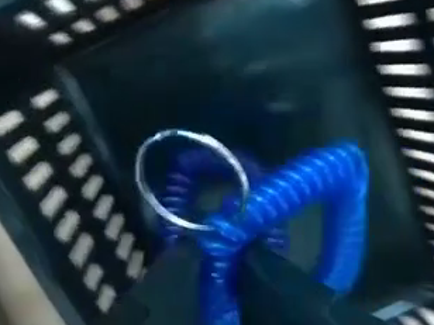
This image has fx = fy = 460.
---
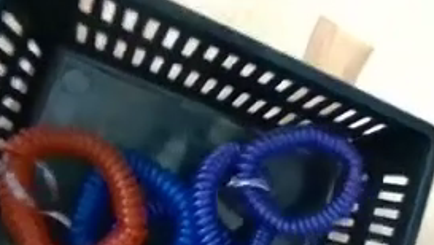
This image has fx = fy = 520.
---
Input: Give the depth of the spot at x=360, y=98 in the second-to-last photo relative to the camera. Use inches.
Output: Seen from the camera, the spot at x=360, y=98 in the second-to-last photo lies at a depth of 5.8 inches.
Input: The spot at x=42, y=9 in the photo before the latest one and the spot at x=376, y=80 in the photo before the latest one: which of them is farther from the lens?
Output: Depth comparison of the spot at x=42, y=9 in the photo before the latest one and the spot at x=376, y=80 in the photo before the latest one: the farther is the spot at x=376, y=80 in the photo before the latest one.
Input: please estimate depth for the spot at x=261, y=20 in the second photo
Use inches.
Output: The depth of the spot at x=261, y=20 in the second photo is 9.3 inches.
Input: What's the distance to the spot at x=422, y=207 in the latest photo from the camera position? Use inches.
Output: The camera is separated from the spot at x=422, y=207 in the latest photo by 7.2 inches.
